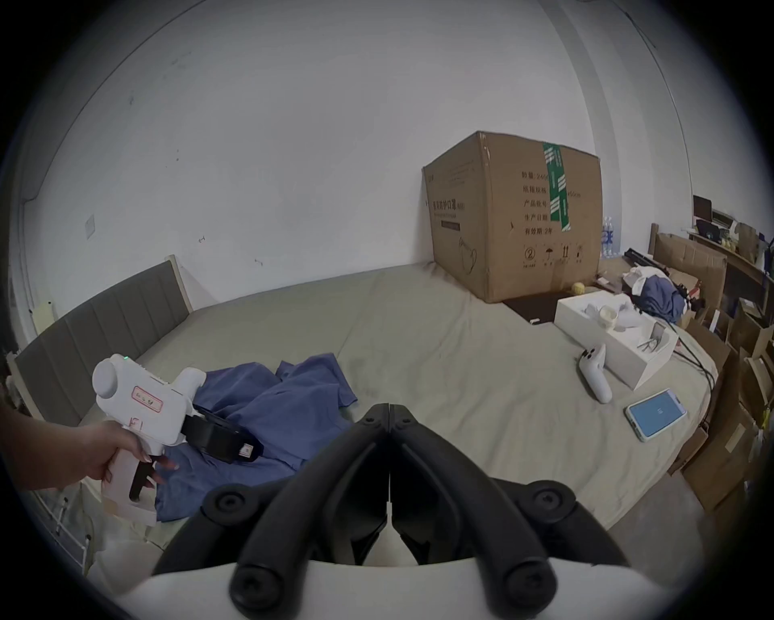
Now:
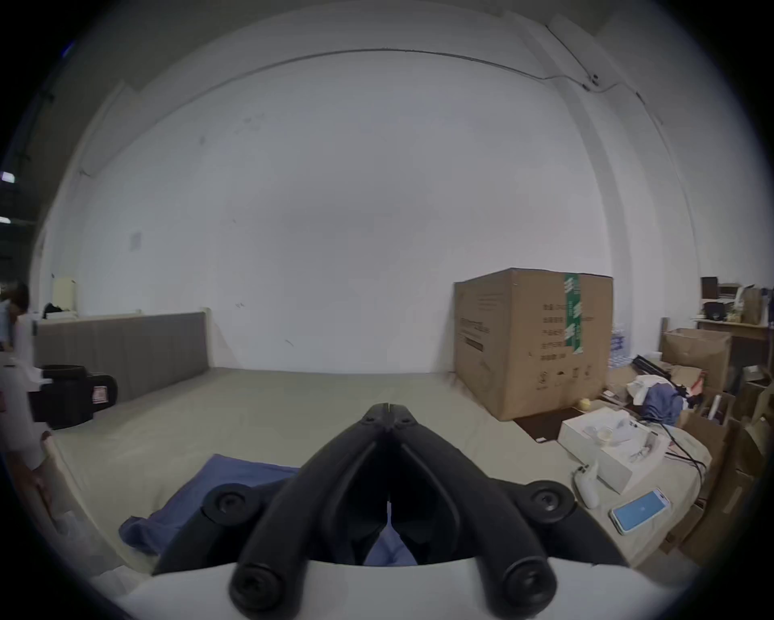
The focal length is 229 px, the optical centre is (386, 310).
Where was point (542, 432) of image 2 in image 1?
[535, 313]
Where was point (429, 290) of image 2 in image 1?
[396, 178]
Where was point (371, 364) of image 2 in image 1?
[345, 265]
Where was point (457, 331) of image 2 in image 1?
[431, 218]
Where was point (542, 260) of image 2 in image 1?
hidden
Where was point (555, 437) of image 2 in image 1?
[551, 319]
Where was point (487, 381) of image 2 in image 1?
[468, 262]
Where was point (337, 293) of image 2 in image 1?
[297, 197]
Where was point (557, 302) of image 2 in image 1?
[537, 171]
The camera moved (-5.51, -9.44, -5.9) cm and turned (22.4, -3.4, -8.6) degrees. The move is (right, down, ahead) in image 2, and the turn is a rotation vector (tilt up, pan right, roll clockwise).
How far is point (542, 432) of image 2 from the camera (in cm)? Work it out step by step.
In image 1: (535, 313)
Lens distortion: too large to triangulate
Estimated depth ~ 52.2 cm
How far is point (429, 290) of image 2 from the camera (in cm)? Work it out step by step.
In image 1: (396, 178)
Lens distortion: too large to triangulate
Estimated depth ~ 124.1 cm
